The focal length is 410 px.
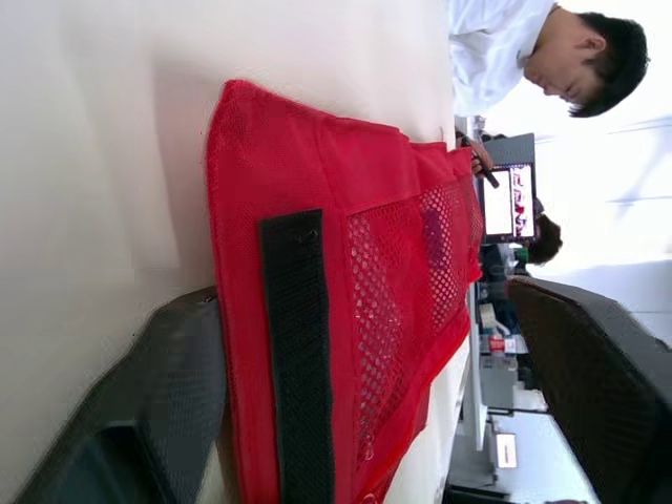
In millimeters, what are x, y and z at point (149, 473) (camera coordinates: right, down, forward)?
(-28, 33, 61)

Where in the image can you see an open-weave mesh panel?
(399, 294)

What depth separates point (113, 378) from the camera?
64 millimetres

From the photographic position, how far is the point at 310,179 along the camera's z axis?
111 mm

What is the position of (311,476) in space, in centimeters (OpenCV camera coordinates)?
(-0.6, 5.5, 9.9)

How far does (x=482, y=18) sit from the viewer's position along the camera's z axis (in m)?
0.856

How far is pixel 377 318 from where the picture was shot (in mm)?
145

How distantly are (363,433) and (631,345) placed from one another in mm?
90

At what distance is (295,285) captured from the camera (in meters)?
0.097

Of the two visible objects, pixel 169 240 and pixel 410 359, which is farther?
pixel 410 359

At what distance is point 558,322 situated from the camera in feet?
0.256

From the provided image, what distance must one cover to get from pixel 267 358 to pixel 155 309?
2.7 cm

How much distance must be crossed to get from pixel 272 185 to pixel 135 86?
0.111ft

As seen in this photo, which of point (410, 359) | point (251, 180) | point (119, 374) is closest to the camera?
point (119, 374)

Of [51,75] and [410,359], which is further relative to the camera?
[410,359]

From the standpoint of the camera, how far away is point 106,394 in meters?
0.062

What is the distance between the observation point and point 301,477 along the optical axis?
9.8 centimetres

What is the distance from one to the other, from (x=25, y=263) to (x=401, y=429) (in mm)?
147

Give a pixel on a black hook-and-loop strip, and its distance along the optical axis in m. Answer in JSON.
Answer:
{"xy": [299, 347], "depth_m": 0.098}
